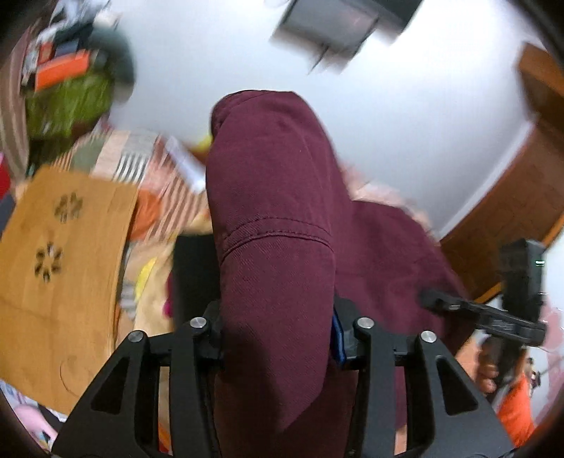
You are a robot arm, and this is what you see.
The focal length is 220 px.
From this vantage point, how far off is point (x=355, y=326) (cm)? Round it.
About 8 centimeters.
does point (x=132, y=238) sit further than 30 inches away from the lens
No.
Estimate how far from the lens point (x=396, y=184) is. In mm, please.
About 1502 millimeters.
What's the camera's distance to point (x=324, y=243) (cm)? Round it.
About 10 centimeters.
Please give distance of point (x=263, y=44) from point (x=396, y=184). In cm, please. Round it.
About 134 centimeters.
